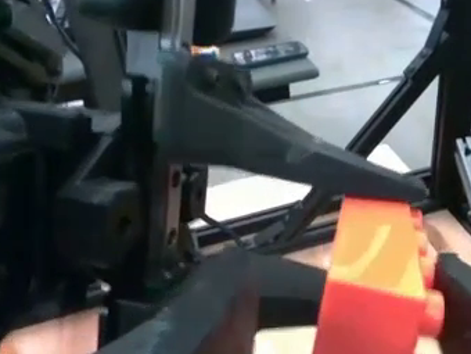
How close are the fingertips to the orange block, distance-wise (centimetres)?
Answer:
It's 2.6 cm.
